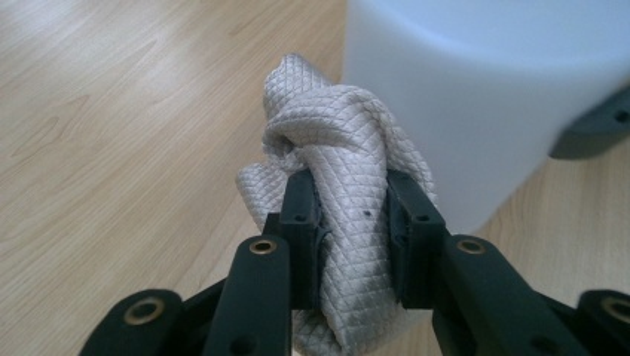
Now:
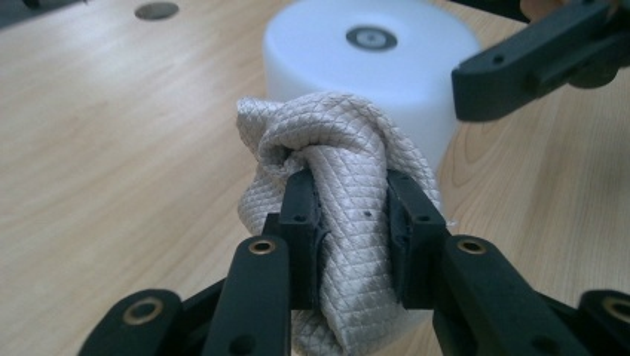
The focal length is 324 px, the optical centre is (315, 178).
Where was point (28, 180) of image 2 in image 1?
[18, 197]
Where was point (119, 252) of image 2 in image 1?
[140, 268]
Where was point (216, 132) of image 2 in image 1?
[220, 115]
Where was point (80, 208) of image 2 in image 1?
[85, 223]
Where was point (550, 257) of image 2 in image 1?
[613, 212]
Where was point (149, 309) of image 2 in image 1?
on the gripper
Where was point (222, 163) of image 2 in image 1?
[234, 151]
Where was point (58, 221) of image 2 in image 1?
[63, 242]
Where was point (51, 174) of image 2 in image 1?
[42, 187]
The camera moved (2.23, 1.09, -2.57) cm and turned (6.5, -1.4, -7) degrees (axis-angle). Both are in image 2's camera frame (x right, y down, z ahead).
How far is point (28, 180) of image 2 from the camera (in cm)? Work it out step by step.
In image 1: (18, 197)
Lens distortion: small
Without the rotation = (18, 197) rotated by (-6.5, 1.4, 7) degrees = (28, 198)
Shift in y = 198 − 180 = 18 px
Pixels from centre = 198 − 178 = 20 px
Depth = (focal length × move down − pixels from centre × move ahead) / shift = (324 × 1.09 − 20 × (-2.57)) / 18 = (353.16 − (-51.4)) / 18 = 404.56 / 18 = 22.5 cm
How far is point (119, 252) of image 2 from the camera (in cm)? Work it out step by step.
In image 1: (140, 268)
Lens distortion: small
Without the rotation = (140, 268) rotated by (-6.5, 1.4, 7) degrees = (132, 285)
Shift in y = 285 − 252 = 33 px
Pixels from centre = 285 − 178 = 107 px
Depth = (focal length × move down − pixels from centre × move ahead) / shift = (324 × 1.09 − 107 × (-2.57)) / 33 = (353.16 − (-274.99)) / 33 = 628.15 / 33 = 19.0 cm
